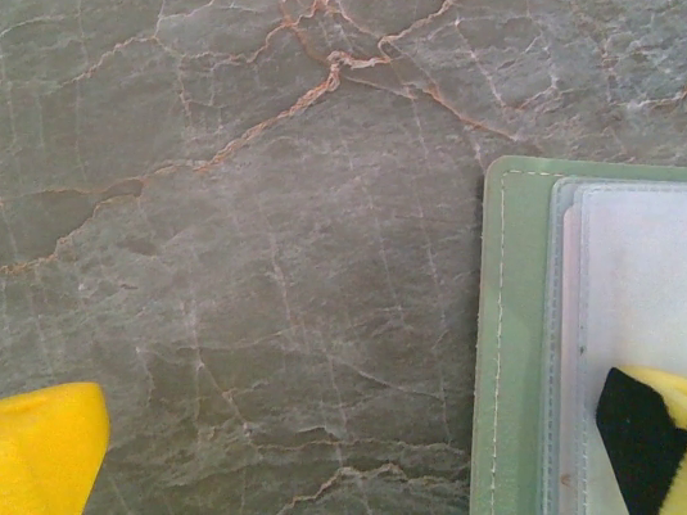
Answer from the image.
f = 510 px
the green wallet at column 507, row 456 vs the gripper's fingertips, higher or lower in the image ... lower
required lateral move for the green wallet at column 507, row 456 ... right
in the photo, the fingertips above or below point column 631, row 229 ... below
